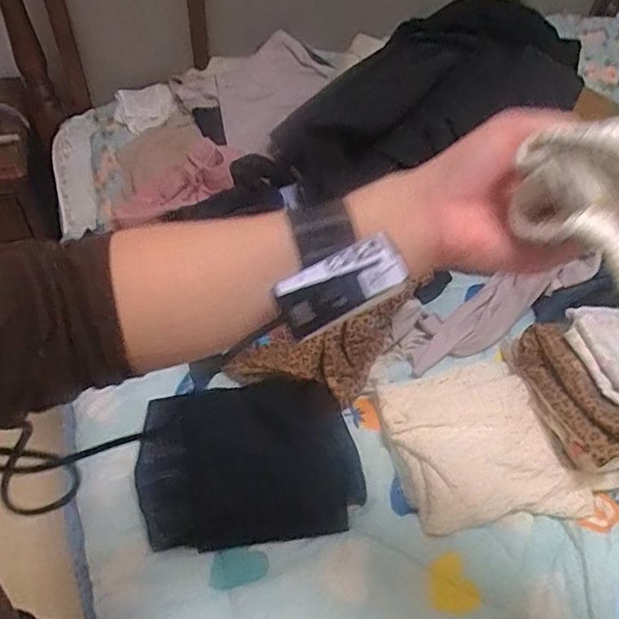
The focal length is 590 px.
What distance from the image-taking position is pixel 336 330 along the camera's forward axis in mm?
947

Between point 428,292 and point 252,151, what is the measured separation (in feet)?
1.402

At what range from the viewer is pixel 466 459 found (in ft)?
2.905

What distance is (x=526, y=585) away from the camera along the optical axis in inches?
32.96

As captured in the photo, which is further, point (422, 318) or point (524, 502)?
point (422, 318)

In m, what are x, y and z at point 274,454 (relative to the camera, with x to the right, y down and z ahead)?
(-0.054, 0.221, 0.896)

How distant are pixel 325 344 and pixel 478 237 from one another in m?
0.632

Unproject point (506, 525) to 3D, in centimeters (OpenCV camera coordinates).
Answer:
(30.0, 33.0, 89.4)

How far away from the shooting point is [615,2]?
1650 mm

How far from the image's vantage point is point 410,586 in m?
0.820

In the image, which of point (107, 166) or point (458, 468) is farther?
point (107, 166)

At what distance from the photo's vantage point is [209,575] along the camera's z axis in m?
0.809

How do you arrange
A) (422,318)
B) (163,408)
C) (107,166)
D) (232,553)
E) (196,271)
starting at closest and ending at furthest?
(196,271)
(232,553)
(163,408)
(422,318)
(107,166)

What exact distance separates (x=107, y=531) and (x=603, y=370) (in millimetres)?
773

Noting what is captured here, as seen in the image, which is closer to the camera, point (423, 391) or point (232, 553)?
point (232, 553)

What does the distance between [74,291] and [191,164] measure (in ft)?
2.601

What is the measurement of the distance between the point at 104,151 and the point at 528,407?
0.981 m

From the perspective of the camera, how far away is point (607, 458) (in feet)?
2.694

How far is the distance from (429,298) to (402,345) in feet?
0.446

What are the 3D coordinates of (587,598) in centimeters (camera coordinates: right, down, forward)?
(39.1, 40.5, 82.3)

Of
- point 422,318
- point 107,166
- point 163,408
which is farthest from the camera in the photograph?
point 107,166

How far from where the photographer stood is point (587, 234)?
0.901 ft

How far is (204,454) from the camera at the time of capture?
88.7 centimetres
